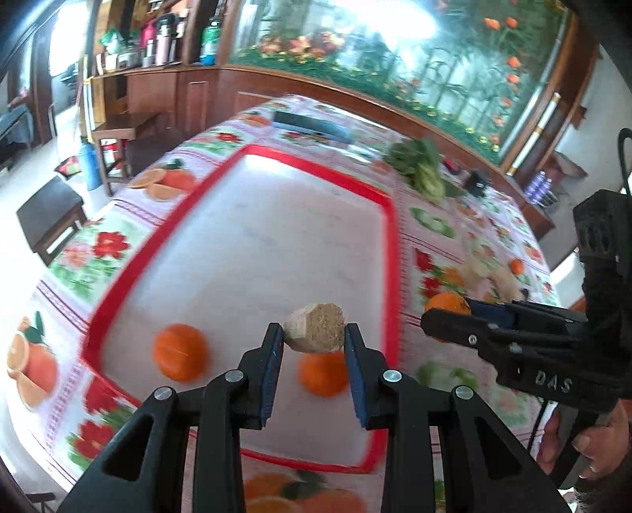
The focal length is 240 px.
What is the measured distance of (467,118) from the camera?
1.006 meters

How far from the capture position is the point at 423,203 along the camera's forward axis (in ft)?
1.212

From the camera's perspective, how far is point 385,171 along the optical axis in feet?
1.327

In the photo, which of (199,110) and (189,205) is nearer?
(189,205)

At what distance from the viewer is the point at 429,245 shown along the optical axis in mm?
302

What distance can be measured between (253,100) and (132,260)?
130.4cm

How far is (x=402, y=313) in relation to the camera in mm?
222

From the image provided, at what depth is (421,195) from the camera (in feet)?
1.267

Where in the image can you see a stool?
[51,217]

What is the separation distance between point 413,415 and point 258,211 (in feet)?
0.758

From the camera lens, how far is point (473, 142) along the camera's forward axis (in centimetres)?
106.9

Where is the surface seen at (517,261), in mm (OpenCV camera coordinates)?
(383, -10, 339)

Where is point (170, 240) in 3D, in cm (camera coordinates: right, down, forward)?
(-12.5, -2.3, 18.7)

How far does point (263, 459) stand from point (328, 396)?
69 millimetres

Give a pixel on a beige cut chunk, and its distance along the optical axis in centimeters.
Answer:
[316,326], 11.0 centimeters

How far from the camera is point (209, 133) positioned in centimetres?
31.8

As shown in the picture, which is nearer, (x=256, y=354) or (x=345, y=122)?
(x=256, y=354)

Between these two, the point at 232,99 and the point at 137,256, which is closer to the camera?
the point at 137,256

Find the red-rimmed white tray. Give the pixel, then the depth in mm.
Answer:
(253, 253), 212 mm
